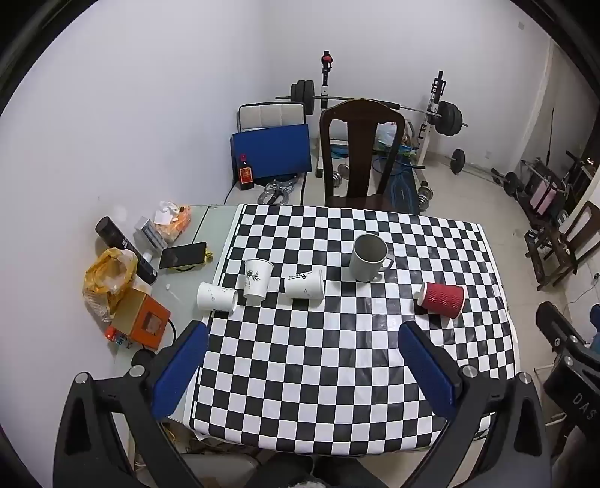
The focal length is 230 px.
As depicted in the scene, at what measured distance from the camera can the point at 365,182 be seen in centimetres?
117.2

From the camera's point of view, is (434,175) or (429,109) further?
(434,175)

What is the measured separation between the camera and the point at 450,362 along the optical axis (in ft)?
0.230

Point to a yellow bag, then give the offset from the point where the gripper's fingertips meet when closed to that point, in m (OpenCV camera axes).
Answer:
[108,278], offset (-0.456, 0.023, 0.272)

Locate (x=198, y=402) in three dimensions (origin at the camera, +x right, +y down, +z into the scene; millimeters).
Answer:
(-242, 346, 419)

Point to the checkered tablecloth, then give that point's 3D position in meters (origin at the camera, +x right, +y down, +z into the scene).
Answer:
[337, 356], at (0.081, 0.233, 0.484)

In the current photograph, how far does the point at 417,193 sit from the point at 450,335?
161.0cm

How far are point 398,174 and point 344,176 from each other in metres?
0.475

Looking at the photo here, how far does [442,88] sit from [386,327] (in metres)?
2.091

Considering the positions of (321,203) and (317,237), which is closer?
(317,237)

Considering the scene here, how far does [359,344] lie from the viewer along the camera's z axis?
49.8cm

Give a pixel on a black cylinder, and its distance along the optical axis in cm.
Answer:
(125,244), 46.9 cm

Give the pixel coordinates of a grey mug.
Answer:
[368,258]

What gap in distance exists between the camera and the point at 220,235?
70.1 cm

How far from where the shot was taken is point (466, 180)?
2.060 m

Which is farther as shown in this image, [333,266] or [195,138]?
[195,138]

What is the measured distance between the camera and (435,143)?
2.080 meters

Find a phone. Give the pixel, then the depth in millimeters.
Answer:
[183, 255], 634 millimeters

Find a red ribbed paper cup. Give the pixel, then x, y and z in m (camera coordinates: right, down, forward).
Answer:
[442,299], at (0.341, 0.109, 0.476)

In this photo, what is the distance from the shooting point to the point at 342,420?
398mm

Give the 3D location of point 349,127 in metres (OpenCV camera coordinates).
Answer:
(0.228, -0.606, 0.966)

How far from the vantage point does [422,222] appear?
0.705 metres

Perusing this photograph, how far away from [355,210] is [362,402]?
570 mm
